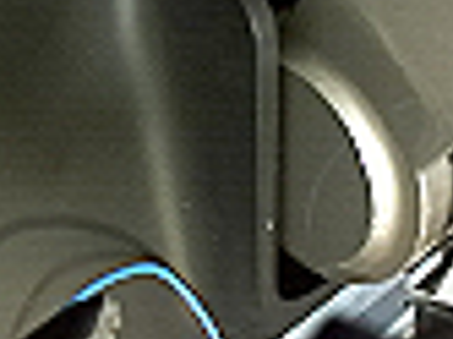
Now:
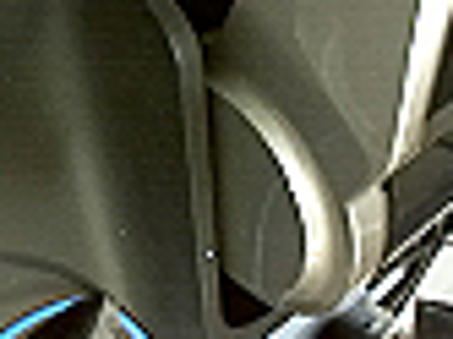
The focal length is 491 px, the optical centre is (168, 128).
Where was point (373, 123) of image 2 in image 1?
[449, 90]
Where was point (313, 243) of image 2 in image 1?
[380, 211]
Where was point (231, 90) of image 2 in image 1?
[303, 65]
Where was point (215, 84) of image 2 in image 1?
[287, 60]
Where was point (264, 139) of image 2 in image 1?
[335, 110]
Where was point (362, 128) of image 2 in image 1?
[436, 96]
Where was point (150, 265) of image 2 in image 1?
[210, 236]
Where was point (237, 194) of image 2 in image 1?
[302, 165]
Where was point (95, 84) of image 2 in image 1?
[169, 59]
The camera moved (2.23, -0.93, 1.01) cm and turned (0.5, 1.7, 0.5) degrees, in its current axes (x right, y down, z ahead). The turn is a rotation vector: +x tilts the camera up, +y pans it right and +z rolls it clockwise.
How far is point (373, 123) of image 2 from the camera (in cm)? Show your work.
In image 1: (449, 90)
Lens distortion: small
With the camera's turn undone = (449, 90) rotated by (-0.5, -1.7, -0.5) degrees = (429, 93)
Parallax in x = 429 - 373 = 56 px
Pixels from centre = 429 - 168 = 261 px
Depth = (focal length * move right - pixels from centre * move ahead) / parallax = (491 * 2.23 - 261 * 1.01) / 56 = (1094.93 - 263.61) / 56 = 831.32 / 56 = 14.8 cm
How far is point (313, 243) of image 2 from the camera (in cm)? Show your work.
In image 1: (380, 211)
Lens distortion: small
With the camera's turn undone = (380, 211) rotated by (-0.5, -1.7, -0.5) degrees = (364, 213)
Parallax in x = 364 - 313 = 51 px
Pixels from centre = 364 - 168 = 196 px
Depth = (focal length * move right - pixels from centre * move ahead) / parallax = (491 * 2.23 - 196 * 1.01) / 51 = (1094.93 - 197.96) / 51 = 896.97 / 51 = 17.6 cm
